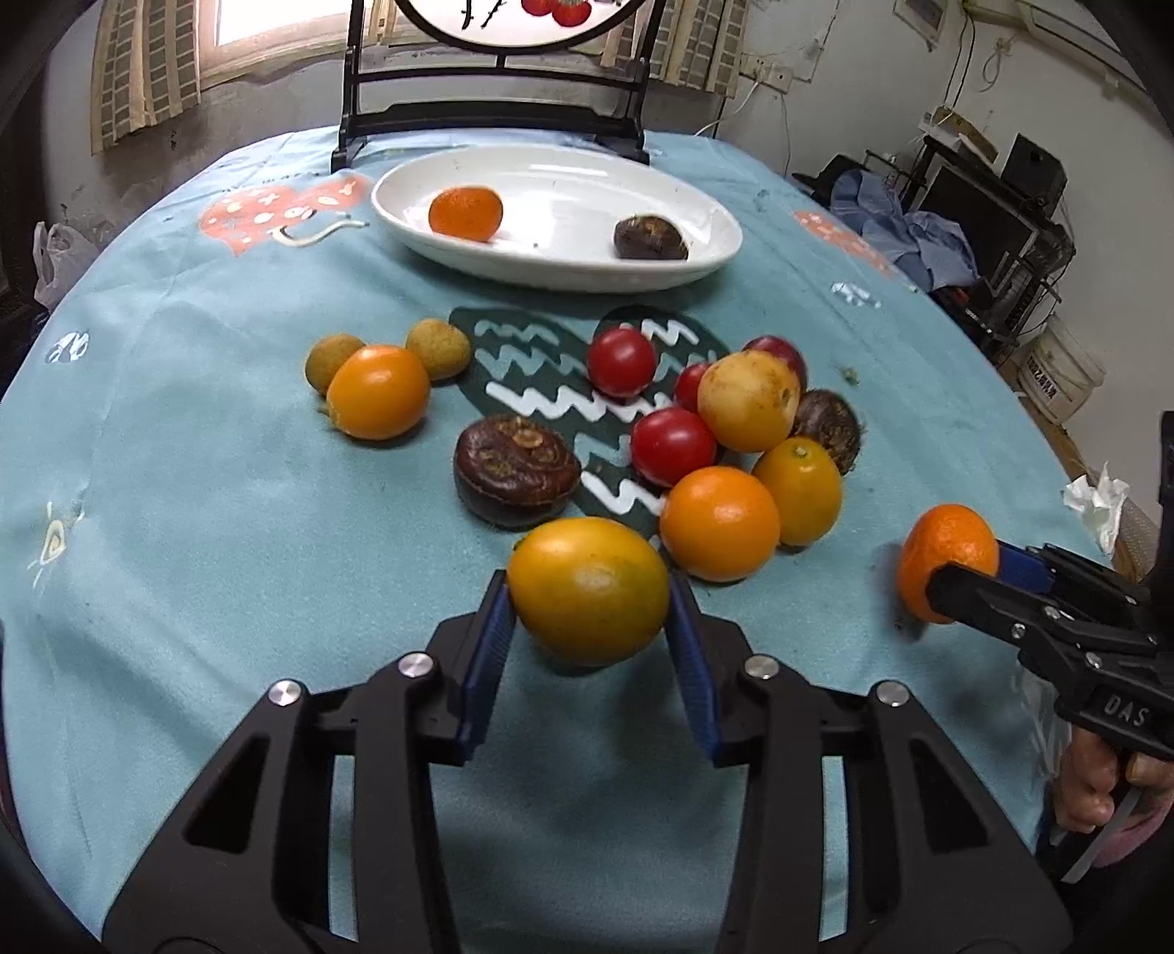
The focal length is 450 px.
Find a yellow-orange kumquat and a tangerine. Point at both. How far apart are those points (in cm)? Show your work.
Yellow-orange kumquat: at (587, 587), depth: about 10.1 cm
Tangerine: at (465, 213), depth: about 21.7 cm
Difference in the image plane: about 18.1 cm
Depth difference = 21.7 - 10.1 = 11.6 cm
Distance = sqrt(difference in the image plane^2 + depth difference^2) = sqrt(18.1^2 + 11.6^2) = 21.5 cm
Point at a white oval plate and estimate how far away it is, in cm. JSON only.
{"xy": [557, 267], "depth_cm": 19.2}
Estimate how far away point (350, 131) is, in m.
0.34
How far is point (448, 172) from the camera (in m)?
0.30
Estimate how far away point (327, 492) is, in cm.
13.9
